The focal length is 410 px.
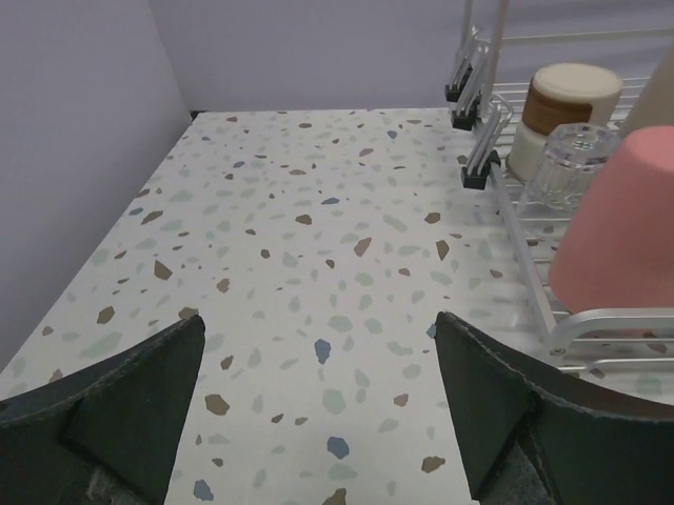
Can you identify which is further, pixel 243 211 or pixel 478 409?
pixel 243 211

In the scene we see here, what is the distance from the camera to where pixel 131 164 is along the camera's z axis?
0.519 meters

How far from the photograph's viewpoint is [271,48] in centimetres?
56.6

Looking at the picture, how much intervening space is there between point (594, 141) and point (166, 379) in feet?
1.009

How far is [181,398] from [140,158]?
19.64 inches

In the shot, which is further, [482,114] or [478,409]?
[482,114]

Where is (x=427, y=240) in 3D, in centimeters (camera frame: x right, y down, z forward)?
(7.9, -1.5, 39.0)

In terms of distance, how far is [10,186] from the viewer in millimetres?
361

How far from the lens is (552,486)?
0.071 metres

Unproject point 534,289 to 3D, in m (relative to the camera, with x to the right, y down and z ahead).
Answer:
(0.119, 0.021, 0.255)

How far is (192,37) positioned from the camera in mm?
571

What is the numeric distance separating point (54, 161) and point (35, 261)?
102 millimetres

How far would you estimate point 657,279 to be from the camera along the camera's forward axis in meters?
0.222

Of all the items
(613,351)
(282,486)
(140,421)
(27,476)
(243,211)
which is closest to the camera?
(27,476)

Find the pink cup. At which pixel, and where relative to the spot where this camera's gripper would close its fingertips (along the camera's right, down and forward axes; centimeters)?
[616, 222], offset (15.5, -4.2, 7.1)

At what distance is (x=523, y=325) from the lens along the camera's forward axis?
12.42 inches

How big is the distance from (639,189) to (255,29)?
51.6 centimetres

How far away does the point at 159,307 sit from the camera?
1.170ft
